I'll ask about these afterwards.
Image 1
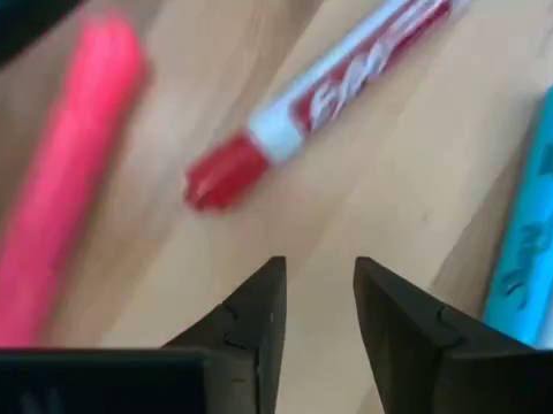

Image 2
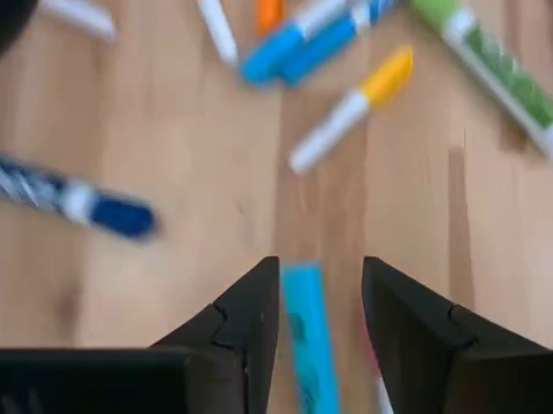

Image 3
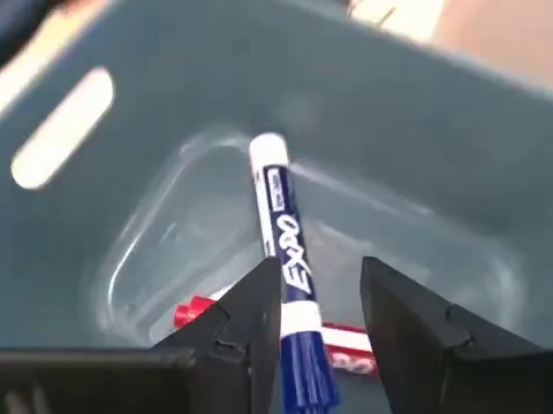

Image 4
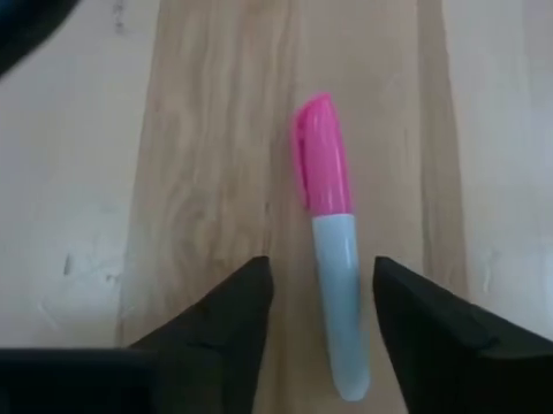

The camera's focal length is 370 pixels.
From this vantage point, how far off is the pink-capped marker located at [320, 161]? 9.9 centimeters
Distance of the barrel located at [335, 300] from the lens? 9.5 centimeters
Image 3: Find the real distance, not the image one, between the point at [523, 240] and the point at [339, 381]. 10.2 centimeters
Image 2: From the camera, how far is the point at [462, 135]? 19.6 centimeters
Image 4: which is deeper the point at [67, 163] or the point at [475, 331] The point at [67, 163]
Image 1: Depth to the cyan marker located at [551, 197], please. 12.1 centimeters
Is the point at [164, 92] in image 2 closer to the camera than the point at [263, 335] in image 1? No
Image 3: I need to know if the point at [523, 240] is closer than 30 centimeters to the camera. Yes
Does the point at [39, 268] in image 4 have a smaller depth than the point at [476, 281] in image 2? Yes
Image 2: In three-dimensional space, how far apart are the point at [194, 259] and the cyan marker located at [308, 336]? 6.6 centimeters
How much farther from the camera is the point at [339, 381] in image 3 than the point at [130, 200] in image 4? 4.6 centimeters
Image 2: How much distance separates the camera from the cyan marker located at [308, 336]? 15.9 centimeters
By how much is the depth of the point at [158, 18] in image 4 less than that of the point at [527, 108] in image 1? 2.1 centimeters
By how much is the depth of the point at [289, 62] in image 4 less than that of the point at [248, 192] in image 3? 6.7 centimeters
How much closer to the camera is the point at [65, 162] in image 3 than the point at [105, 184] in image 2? 5.6 centimeters
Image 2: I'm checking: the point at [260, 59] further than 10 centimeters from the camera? Yes
